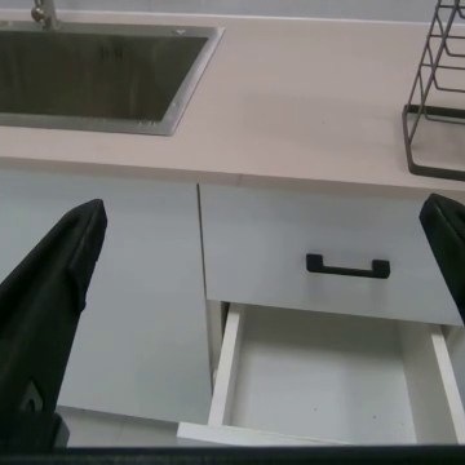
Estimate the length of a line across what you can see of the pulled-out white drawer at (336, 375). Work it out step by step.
Real size: about 31.6 cm
Edges: (217, 375), (452, 375)
Apparent size = 452 - 217 = 235 px
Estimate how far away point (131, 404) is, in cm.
83.4
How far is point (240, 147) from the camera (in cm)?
47.3
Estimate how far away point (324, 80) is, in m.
0.622
